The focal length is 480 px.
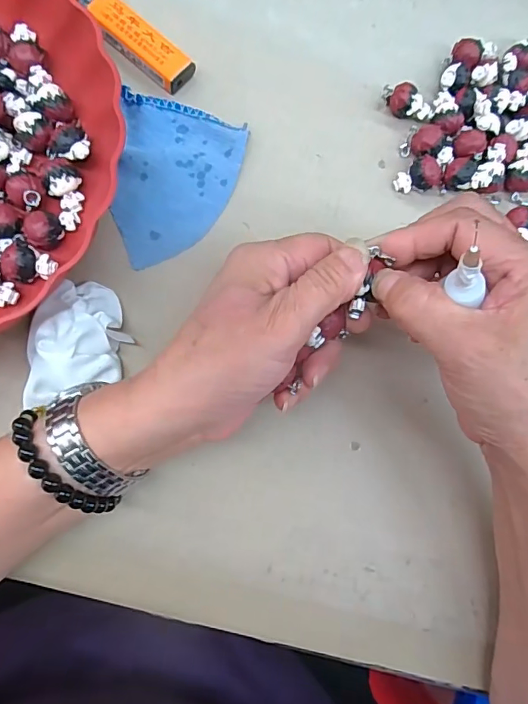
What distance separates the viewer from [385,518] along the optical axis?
27.4cm

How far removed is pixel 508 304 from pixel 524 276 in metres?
0.01

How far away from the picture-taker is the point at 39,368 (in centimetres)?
24.8

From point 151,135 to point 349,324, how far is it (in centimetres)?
17.0

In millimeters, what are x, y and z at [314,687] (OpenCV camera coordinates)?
(35, 231, 329)

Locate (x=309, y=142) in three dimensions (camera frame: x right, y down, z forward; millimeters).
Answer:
(30, -136, 308)

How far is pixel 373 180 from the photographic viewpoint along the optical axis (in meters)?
0.31

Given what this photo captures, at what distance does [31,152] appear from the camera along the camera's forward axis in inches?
10.72

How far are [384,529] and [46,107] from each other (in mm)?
306

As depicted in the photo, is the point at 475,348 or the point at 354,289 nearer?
the point at 475,348

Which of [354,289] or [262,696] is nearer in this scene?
[354,289]

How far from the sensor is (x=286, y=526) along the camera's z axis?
26.7 centimetres

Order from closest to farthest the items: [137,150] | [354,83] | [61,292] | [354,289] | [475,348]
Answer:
1. [475,348]
2. [354,289]
3. [61,292]
4. [137,150]
5. [354,83]

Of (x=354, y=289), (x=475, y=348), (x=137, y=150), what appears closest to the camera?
(x=475, y=348)

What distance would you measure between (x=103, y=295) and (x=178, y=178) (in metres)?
0.08

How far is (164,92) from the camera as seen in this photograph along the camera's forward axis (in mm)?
296

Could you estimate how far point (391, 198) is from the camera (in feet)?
1.01

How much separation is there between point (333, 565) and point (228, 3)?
36.3 centimetres

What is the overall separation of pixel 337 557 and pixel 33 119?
0.30 m

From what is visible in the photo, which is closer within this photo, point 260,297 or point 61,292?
point 260,297

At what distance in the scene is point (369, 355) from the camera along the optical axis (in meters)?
0.29

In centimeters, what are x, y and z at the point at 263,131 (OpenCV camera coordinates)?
(-0.1, -13.9, 30.0)

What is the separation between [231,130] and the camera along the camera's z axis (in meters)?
0.29
